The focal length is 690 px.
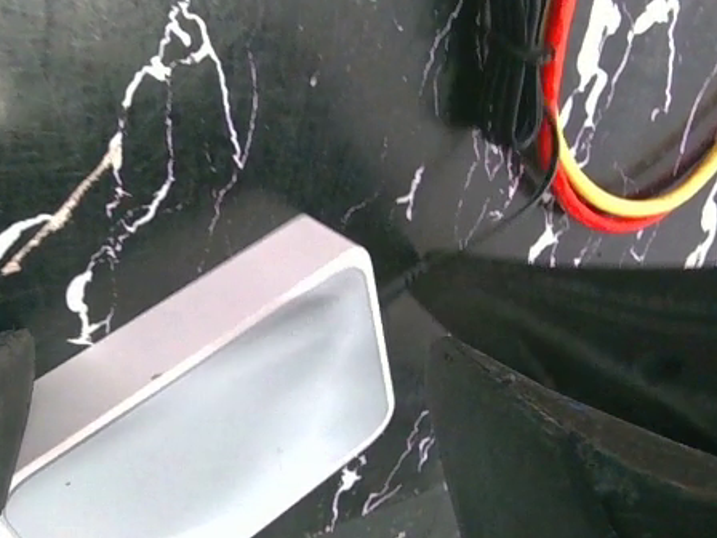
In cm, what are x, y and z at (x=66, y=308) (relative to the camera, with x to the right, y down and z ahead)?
(-6.4, 0.9, 14.4)

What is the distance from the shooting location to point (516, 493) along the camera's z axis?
0.106 meters

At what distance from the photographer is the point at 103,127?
0.133 metres

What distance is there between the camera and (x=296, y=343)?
6.49 inches

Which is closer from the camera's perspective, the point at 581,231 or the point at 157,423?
the point at 157,423

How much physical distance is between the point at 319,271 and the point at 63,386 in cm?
6.3

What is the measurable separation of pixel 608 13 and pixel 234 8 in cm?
14.1

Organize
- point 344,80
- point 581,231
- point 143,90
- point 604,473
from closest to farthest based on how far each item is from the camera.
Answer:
point 604,473 → point 143,90 → point 344,80 → point 581,231

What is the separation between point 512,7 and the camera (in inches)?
7.35

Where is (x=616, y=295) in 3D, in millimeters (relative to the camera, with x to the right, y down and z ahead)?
(61, 6, 180)

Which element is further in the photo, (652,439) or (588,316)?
(588,316)

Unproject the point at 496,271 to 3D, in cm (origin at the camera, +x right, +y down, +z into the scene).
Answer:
(3.7, 0.1, 20.0)

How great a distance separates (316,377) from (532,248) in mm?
121

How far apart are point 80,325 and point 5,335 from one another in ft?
0.065

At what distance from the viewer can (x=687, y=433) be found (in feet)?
0.500

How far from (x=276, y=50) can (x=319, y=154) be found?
3.1 centimetres

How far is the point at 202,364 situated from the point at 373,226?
0.239 ft

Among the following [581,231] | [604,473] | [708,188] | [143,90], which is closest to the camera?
[604,473]

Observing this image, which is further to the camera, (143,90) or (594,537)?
(143,90)

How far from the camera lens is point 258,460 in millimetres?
174

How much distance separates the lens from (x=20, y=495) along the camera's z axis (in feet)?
0.426

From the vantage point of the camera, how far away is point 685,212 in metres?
0.342

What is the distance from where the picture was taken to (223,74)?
0.147m
